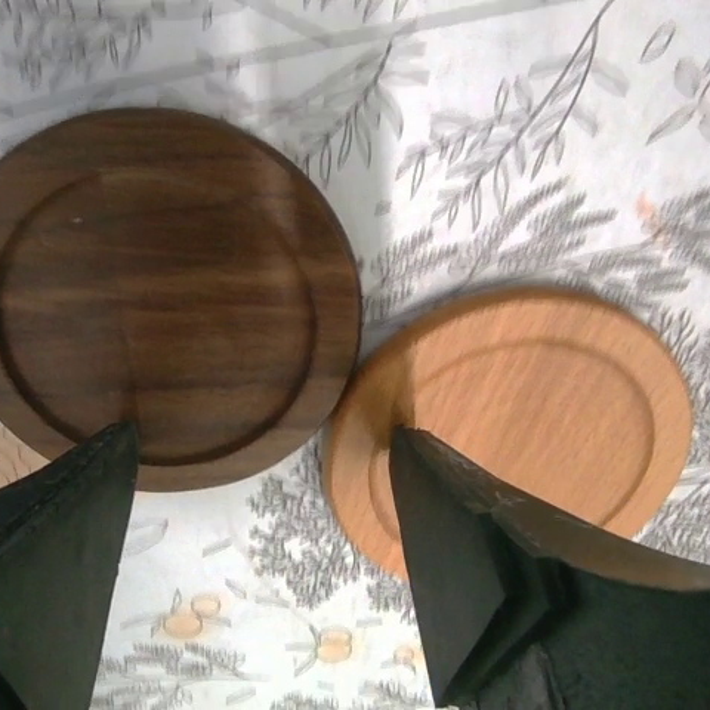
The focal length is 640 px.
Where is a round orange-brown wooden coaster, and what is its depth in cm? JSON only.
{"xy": [528, 373], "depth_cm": 14.6}
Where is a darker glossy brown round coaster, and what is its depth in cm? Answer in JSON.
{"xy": [154, 289], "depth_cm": 13.6}
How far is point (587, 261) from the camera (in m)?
0.139
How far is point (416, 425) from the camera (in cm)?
15.2
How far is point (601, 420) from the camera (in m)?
0.152
